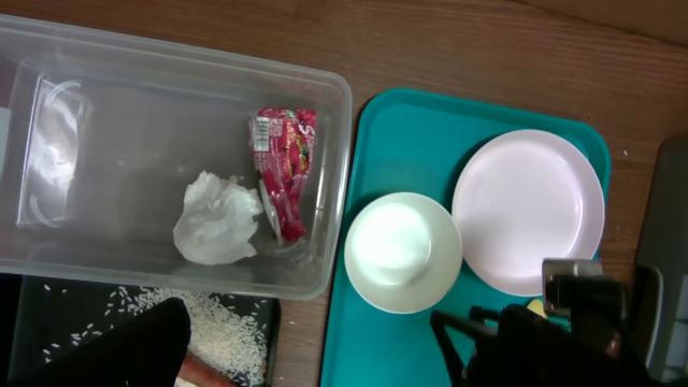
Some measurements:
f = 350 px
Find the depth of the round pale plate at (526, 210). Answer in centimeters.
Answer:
I'd estimate 41.2 centimeters.
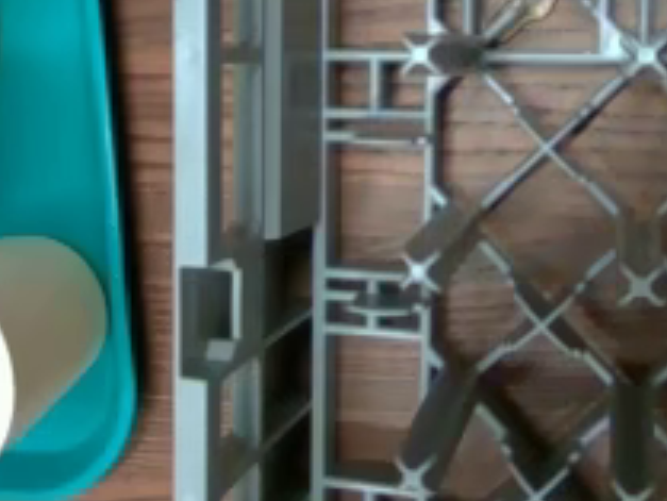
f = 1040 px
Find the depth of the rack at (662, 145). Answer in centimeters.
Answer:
I'd estimate 32.0 centimeters.
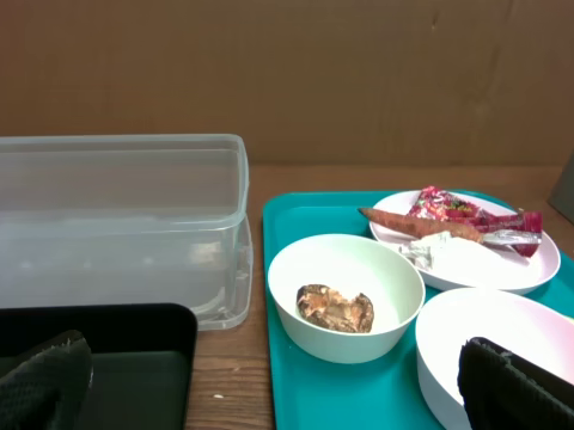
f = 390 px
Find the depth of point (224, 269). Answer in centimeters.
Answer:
I'd estimate 30.9 centimeters.
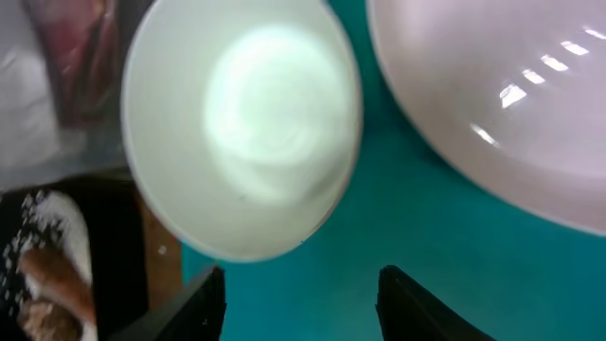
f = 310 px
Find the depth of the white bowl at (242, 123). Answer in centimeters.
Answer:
I'd estimate 17.4 centimeters.
